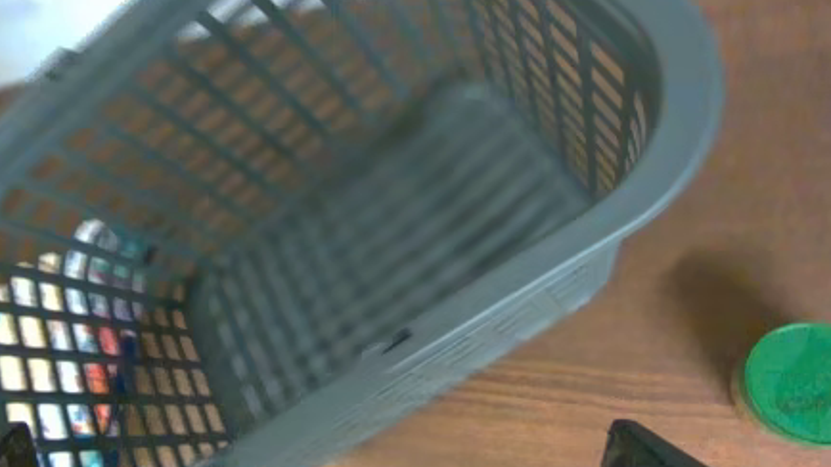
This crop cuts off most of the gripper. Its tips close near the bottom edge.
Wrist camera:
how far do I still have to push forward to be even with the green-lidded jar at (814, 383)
20.0 centimeters forward.
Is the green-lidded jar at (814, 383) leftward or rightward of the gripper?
Right!
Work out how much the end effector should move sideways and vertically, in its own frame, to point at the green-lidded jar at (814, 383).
26.5 centimeters right, 14.7 centimeters down.
